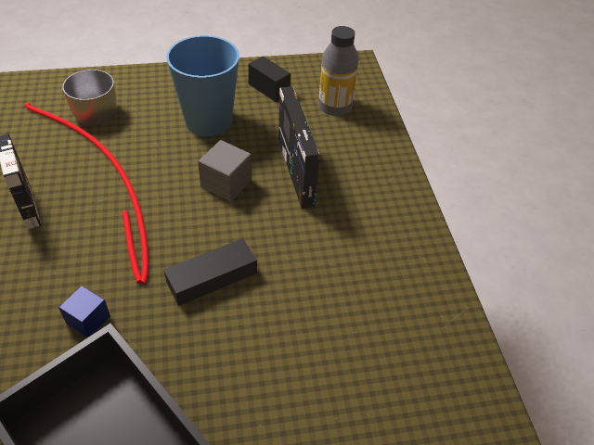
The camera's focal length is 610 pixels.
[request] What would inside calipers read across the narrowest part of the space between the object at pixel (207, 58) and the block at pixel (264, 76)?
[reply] 6.0 cm
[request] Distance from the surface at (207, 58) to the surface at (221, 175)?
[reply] 18.8 cm
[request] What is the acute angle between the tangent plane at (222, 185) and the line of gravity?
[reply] 0°
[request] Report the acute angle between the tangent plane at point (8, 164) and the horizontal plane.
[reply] 0°
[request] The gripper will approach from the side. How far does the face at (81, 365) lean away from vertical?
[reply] 0°
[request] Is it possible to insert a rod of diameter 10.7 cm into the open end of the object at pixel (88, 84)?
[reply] no
